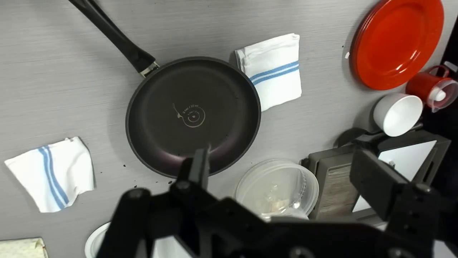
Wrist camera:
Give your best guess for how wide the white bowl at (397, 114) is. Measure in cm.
11.7
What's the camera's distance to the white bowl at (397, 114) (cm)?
73.8
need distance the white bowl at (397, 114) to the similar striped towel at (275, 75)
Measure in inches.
15.4
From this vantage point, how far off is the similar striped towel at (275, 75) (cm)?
62.4
